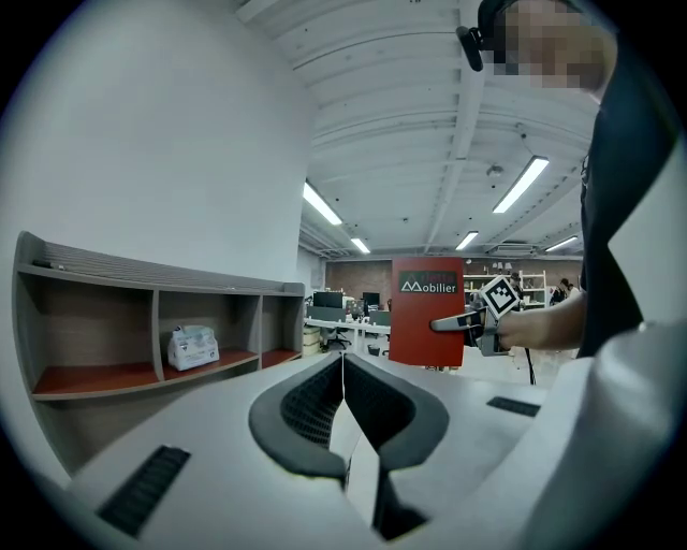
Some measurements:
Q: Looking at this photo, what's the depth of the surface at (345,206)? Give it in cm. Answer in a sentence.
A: The surface at (345,206) lies at roughly 290.8 cm from the camera.
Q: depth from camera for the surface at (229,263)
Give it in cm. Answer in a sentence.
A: The surface at (229,263) appears at a camera distance of 50.6 cm.
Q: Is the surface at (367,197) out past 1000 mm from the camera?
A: Yes
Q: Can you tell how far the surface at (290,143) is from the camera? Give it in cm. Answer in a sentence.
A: The surface at (290,143) is at a depth of 78.8 cm.
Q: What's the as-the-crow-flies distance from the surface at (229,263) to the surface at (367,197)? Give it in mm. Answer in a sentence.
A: The vector from the surface at (229,263) to the surface at (367,197) has a length of 2551 mm.
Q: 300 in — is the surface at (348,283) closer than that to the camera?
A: Yes
